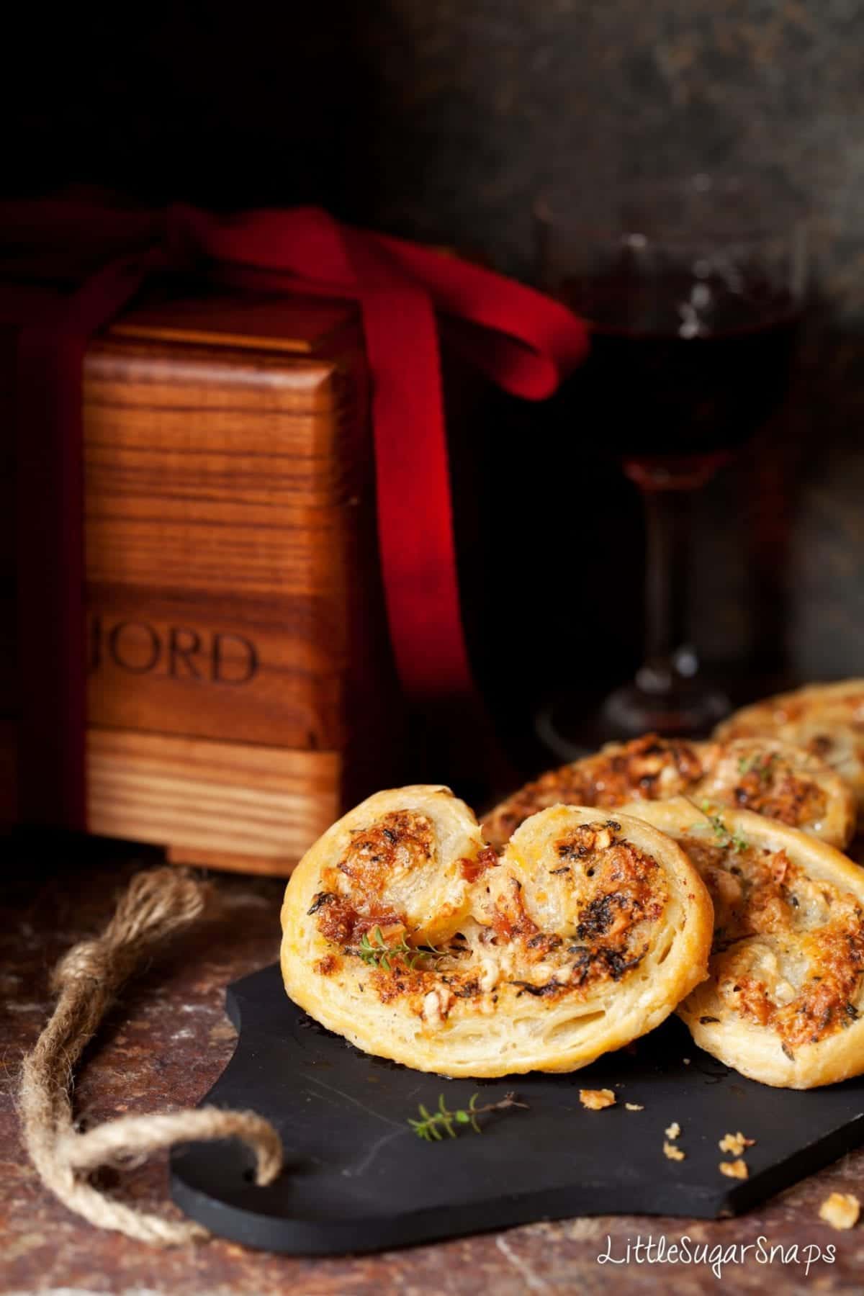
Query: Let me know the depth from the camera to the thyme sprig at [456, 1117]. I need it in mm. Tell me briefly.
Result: Roughly 580 millimetres from the viewpoint.
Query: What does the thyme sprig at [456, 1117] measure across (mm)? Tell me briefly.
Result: roughly 10 millimetres
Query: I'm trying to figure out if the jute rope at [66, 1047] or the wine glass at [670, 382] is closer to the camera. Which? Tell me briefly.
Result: The jute rope is nearer.
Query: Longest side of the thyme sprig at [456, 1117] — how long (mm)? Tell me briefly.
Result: I'd guess 26 millimetres.
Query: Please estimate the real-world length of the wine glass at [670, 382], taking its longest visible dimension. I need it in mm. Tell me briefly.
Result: Somewhere around 155 millimetres.
